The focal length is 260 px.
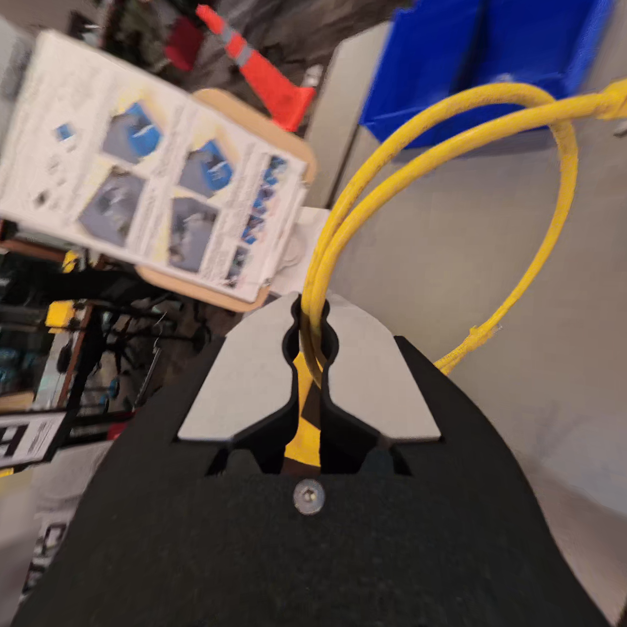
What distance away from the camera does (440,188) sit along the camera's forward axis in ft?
1.530

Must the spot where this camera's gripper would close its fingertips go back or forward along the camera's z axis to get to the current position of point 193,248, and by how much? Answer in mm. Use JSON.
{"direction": "forward", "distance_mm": 325}

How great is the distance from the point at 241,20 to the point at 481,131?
13.279ft

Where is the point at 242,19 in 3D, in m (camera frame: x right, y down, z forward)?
(-0.731, -3.024, 2.708)

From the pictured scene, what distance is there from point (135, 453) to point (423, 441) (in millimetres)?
67

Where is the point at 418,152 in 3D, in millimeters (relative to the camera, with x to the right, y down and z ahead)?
(202, -309, 504)

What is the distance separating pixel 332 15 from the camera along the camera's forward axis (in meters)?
1.812

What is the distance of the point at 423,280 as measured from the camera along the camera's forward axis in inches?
17.91

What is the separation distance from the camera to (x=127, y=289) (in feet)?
4.920

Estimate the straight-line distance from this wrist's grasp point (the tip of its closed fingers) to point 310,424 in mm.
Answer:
460

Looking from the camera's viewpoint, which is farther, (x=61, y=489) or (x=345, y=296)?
(x=61, y=489)

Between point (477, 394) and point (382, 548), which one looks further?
point (477, 394)

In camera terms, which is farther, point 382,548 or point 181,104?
point 181,104

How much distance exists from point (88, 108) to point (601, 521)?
87.1 cm

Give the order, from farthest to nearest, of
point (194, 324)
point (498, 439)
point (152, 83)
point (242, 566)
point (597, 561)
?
1. point (194, 324)
2. point (152, 83)
3. point (597, 561)
4. point (498, 439)
5. point (242, 566)

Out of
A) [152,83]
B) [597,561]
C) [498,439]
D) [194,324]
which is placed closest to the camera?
[498,439]

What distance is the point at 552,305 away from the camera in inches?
13.64

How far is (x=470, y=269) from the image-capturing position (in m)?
0.413

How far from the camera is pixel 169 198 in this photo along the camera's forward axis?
44.4 centimetres

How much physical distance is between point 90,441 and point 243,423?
10.694 feet

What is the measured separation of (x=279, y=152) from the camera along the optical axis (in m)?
0.482

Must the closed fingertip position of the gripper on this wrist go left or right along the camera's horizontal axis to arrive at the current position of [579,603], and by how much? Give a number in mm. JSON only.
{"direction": "right", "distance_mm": 42}

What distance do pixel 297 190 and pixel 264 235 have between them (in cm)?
10.5

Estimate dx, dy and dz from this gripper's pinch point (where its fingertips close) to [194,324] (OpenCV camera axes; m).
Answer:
(-1.013, 0.106, 2.099)

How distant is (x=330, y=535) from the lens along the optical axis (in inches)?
1.74

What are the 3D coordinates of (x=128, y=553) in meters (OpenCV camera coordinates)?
(-0.030, 0.038, 0.042)

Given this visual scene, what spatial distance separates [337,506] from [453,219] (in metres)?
0.498
